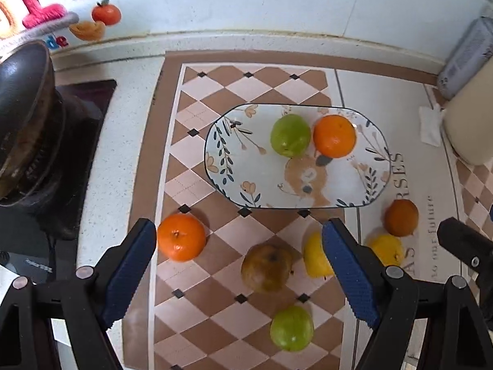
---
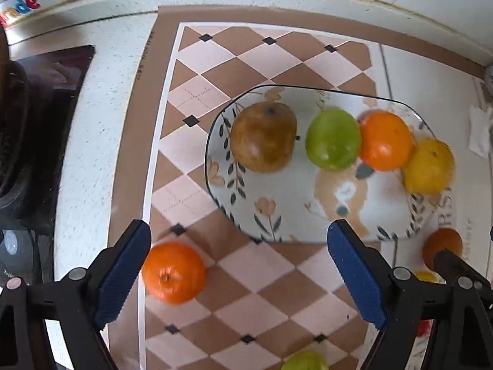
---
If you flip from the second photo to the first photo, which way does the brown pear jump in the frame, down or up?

down

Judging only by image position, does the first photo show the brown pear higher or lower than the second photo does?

lower

